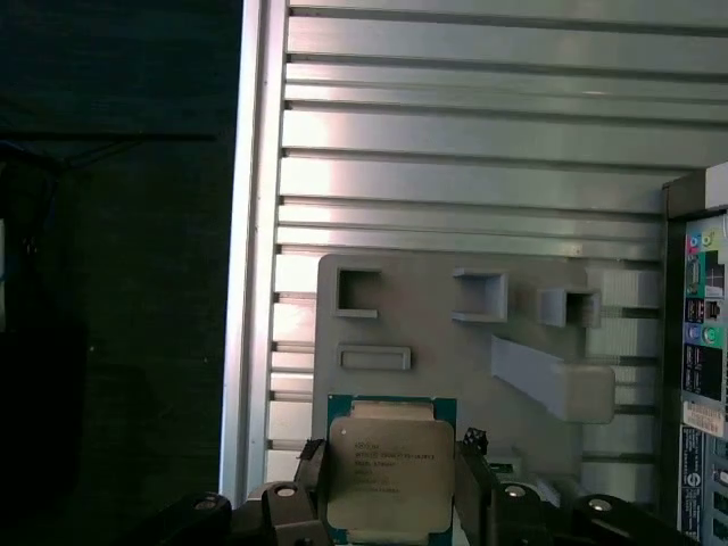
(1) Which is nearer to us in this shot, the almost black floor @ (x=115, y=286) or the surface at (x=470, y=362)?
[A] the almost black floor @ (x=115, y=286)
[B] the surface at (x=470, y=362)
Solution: [B]
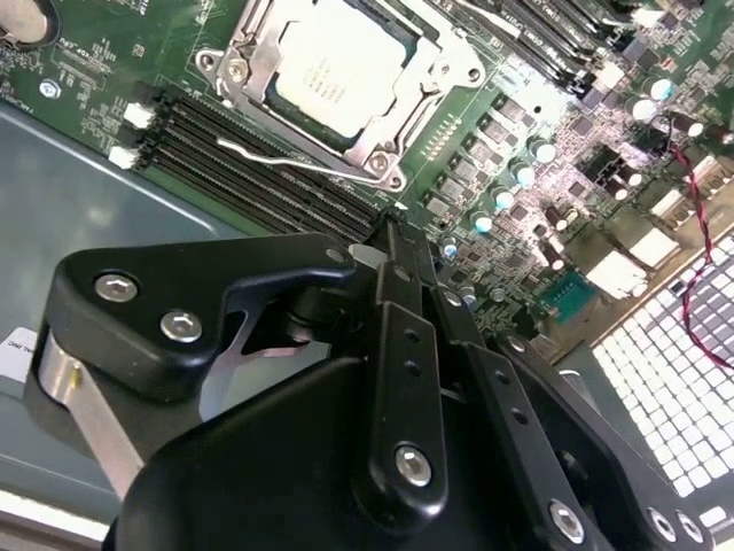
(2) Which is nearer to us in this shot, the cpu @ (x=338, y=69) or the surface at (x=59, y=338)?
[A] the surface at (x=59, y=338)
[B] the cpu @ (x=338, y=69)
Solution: [A]
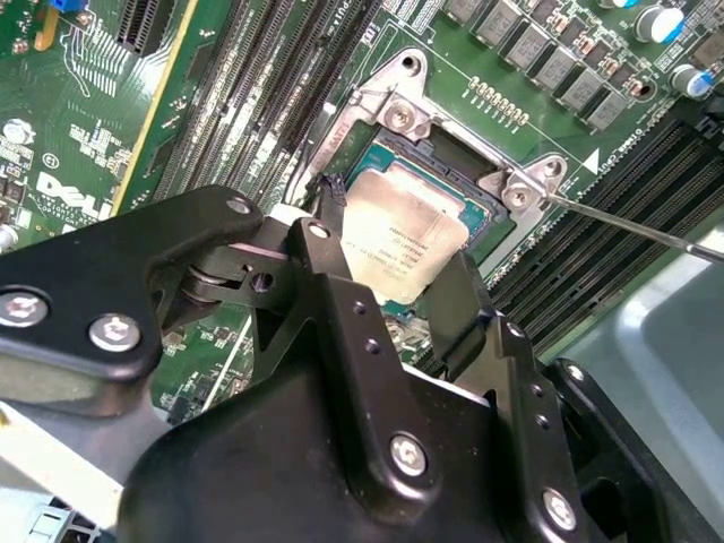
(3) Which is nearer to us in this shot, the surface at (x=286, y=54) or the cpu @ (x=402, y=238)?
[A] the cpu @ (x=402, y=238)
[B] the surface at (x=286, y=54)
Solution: [B]
